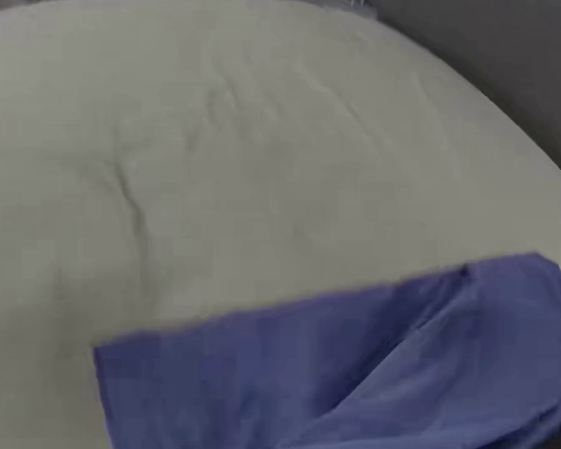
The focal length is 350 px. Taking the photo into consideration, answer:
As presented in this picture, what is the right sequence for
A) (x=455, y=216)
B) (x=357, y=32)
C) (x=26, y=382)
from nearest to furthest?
(x=26, y=382)
(x=455, y=216)
(x=357, y=32)

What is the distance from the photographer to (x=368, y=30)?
117.3 centimetres

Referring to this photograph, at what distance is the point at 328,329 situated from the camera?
0.869 feet

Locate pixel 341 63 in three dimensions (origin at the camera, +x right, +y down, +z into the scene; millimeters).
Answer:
(145, -360, 751)

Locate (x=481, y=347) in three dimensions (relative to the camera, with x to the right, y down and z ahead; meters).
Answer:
(0.196, 0.100, 0.292)

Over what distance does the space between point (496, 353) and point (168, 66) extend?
0.59 meters

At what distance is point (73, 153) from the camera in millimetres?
340

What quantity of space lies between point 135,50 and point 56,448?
2.122ft

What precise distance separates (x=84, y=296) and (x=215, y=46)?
0.59 meters

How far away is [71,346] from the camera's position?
7.95 inches

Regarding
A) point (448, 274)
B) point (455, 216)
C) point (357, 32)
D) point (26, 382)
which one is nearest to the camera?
point (26, 382)

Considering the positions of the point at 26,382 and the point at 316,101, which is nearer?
the point at 26,382

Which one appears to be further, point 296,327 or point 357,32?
point 357,32

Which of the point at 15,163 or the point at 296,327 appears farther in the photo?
the point at 15,163

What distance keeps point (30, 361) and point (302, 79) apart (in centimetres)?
59.4

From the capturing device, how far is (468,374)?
0.27 meters

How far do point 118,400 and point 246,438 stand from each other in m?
0.09

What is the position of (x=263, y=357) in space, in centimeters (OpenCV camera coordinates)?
(-1.1, 9.2, 23.6)

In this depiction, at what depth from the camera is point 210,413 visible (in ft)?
0.65

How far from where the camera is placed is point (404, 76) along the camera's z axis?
838 millimetres

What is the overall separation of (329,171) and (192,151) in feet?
0.51

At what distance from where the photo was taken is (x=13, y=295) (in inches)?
8.34

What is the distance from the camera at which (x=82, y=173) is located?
0.32 meters
